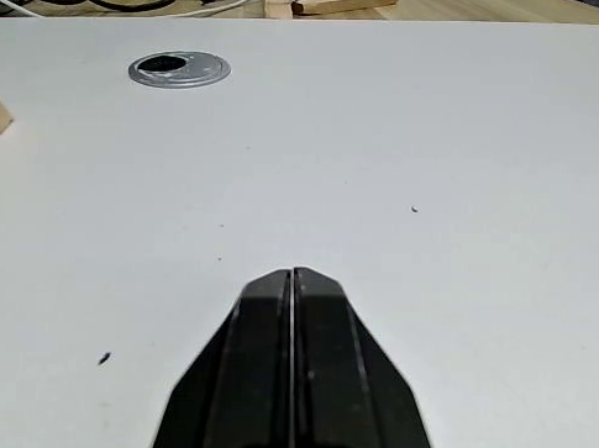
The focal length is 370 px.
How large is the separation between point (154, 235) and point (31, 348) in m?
0.052

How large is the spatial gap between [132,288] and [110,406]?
39mm

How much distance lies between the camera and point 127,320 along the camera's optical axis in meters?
0.109

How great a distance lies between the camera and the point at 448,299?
122mm

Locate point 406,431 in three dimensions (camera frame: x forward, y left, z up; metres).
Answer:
(0.058, -0.017, -0.033)

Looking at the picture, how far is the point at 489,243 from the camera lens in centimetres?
14.3

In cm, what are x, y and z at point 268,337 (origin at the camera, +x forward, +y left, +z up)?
(7.2, 0.6, -2.2)

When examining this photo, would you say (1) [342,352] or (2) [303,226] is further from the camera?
(2) [303,226]

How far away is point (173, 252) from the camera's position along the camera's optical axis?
0.131 m

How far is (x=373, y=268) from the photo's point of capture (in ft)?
0.427

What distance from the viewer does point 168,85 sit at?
23.5 cm

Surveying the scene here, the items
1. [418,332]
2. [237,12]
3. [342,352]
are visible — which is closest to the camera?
[342,352]

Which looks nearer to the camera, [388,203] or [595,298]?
[595,298]

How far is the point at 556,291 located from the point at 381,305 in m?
0.062

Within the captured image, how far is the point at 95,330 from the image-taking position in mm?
106

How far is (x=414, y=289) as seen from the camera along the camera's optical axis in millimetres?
124

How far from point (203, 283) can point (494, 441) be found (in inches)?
3.61
